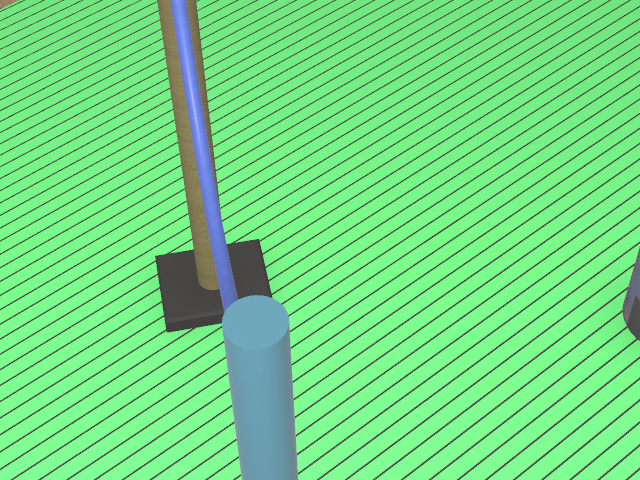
the surface at 496,131 → the surface at 73,130 length - 0.351 m
Euclidean distance the surface at 225,339 to the surface at 193,15 - 0.311 m
camera-to-surface at 635,332 distance - 0.843 m
depth margin the surface at 73,130 over the surface at 225,339 - 0.577 m
the surface at 496,131 depth - 0.991 m
the surface at 575,283 camera range - 0.886 m
the surface at 193,15 distance from viewpoint - 0.684 m
distance from camera to the surface at 167,318 - 0.851 m
